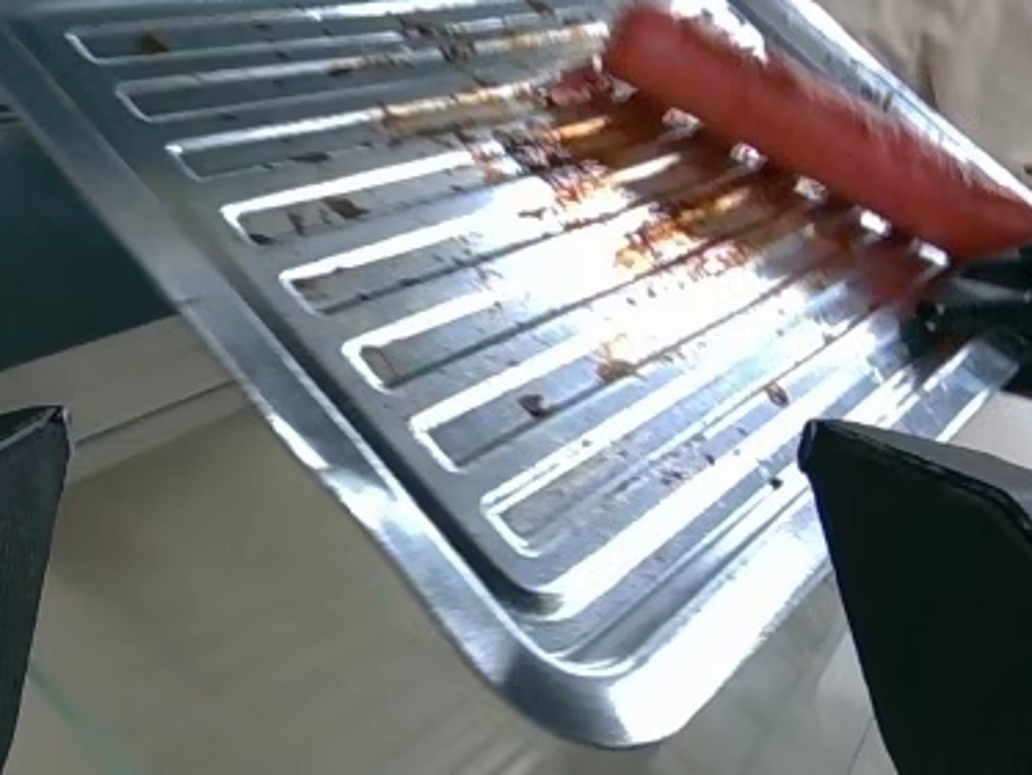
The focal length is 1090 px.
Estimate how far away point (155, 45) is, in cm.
19.8
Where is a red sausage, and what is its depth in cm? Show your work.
Pixel: (818, 131)
Endpoints: (615, 27), (1026, 242)
Span in pixels = √((1026 − 615)² + (242 − 27)²) = 464 px
Physical span ≈ 11.1 cm
Distance = focal length × physical span ÷ span in pixels = 1090 × 11.1 ÷ 464 = 26.1 cm
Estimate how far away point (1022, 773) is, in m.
0.07
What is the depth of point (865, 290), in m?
0.24
